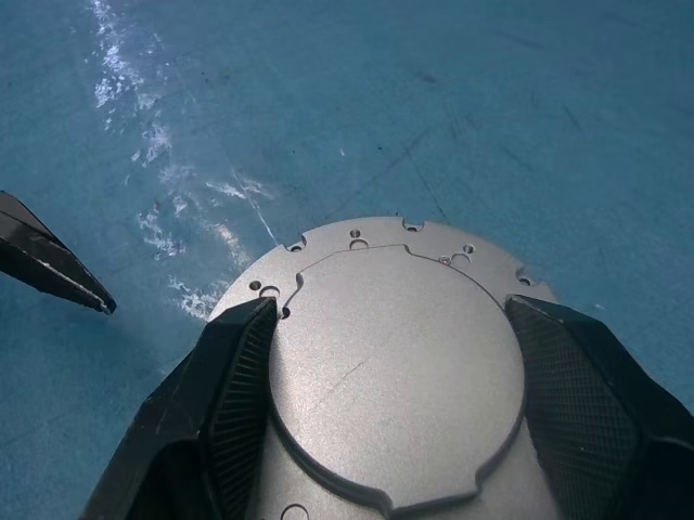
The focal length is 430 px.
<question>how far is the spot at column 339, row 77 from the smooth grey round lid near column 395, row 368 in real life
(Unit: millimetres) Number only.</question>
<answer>173</answer>
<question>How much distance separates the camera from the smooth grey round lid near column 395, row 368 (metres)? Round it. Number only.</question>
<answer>0.09</answer>
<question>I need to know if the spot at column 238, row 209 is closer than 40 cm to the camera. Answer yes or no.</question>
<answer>yes</answer>
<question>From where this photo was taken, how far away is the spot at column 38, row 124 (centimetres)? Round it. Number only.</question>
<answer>22</answer>
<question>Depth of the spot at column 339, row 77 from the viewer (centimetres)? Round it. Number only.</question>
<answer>22</answer>
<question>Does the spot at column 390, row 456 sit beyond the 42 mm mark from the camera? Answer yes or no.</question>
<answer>yes</answer>
